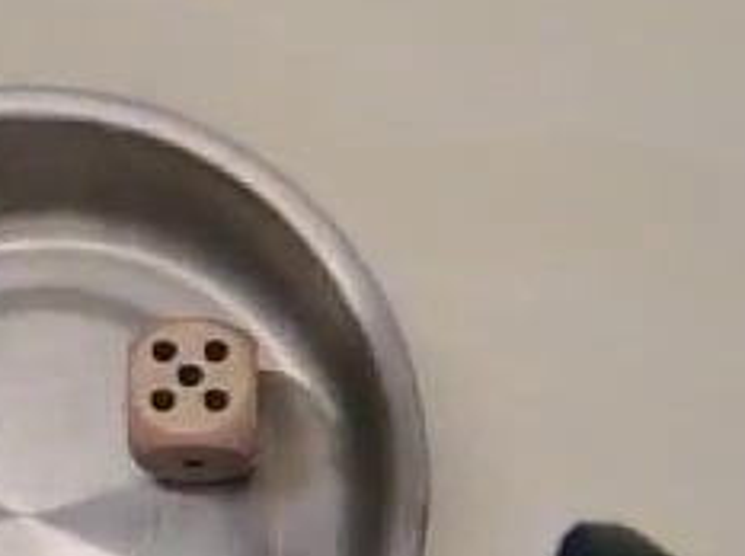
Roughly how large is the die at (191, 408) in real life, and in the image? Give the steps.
Actual span ~ 3.7 cm
Edges: (191, 321), (191, 484)
Span in the image = 484 - 321 = 163 px
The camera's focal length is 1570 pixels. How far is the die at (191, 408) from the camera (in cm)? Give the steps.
Depth = focal length * actual span / span in the image = 1570 * 3.7 / 163 = 35.6 cm
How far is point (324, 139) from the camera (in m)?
0.395
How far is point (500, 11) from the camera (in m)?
0.406
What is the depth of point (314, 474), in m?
0.354
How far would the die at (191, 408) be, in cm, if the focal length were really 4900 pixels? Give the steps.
Depth = focal length * actual span / span in the image = 4900 * 3.7 / 163 = 111.2 cm
